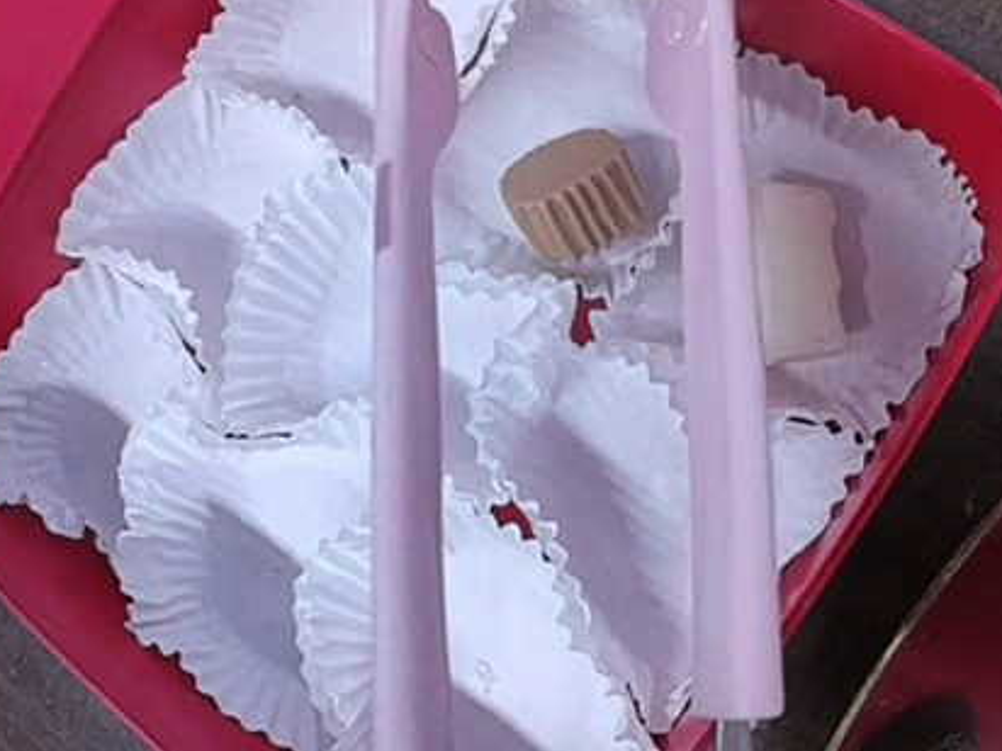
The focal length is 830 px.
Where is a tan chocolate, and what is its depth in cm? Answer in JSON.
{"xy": [577, 195], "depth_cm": 15.9}
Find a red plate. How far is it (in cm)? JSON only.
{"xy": [57, 584], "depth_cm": 15.8}
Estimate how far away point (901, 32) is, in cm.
12.3
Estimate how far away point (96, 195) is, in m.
0.170
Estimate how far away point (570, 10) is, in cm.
16.7
